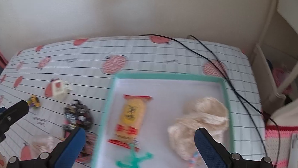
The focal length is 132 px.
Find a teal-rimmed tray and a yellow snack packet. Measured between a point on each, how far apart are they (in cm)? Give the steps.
Teal-rimmed tray: at (170, 76), depth ~ 26.0 cm
Yellow snack packet: at (131, 118), depth ~ 21.6 cm
Difference across the image ~ 10.7 cm
Depth difference = 26.0 - 21.6 = 4.4 cm
Total distance = sqrt(difference across the image**2 + depth difference**2) = sqrt(10.7**2 + 4.4**2) = 11.6 cm
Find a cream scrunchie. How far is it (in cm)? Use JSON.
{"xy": [200, 120], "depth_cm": 18.2}
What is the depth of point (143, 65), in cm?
31.9
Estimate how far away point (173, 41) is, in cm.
35.5
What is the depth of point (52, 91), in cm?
27.8
